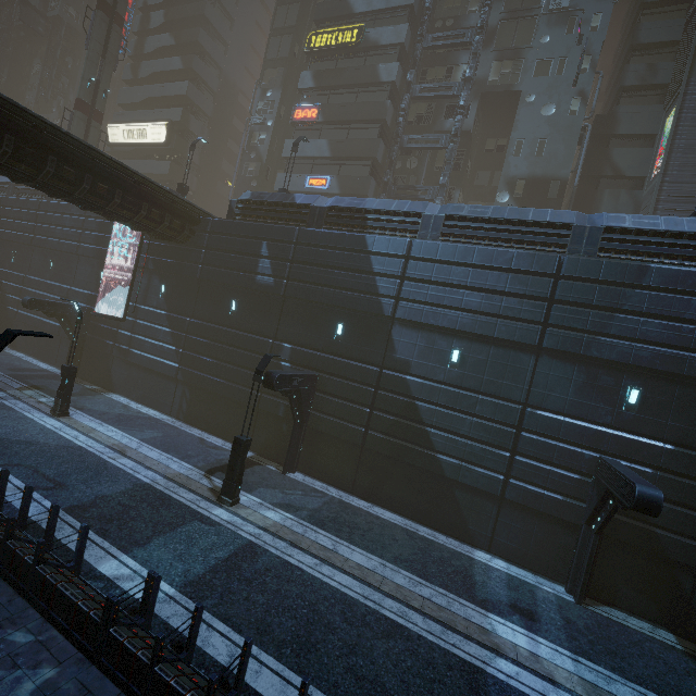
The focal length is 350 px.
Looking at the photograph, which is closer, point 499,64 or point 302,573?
point 302,573

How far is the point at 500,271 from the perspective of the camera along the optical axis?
46.8 ft

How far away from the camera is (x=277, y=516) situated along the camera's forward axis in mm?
12742

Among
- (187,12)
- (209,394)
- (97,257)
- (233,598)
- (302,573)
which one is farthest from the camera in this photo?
(187,12)

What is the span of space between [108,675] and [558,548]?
45.3 feet

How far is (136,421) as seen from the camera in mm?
18609

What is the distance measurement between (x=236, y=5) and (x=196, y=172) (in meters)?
20.5

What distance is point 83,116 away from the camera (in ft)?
103

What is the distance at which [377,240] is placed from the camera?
1617 cm

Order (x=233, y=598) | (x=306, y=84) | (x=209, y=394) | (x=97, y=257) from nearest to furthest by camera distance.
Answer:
1. (x=233, y=598)
2. (x=209, y=394)
3. (x=97, y=257)
4. (x=306, y=84)

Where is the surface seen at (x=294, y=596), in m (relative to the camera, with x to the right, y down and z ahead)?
(-1.41, 6.51, 9.12)

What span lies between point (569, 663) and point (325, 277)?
15730 mm

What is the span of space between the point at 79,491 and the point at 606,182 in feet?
115

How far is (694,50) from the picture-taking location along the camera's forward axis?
21.1 metres

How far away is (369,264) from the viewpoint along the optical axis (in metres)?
16.2

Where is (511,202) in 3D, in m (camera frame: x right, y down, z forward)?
(12.16, -10.79, 25.86)

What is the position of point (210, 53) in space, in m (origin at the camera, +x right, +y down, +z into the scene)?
(-15.86, -33.92, 40.12)

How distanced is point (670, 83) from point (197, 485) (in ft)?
124

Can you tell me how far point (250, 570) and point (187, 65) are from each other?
4993 centimetres

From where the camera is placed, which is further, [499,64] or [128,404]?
[499,64]

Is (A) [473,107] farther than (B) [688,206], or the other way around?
(A) [473,107]

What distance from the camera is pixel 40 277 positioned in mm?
27188

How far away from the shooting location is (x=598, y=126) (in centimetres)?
2536
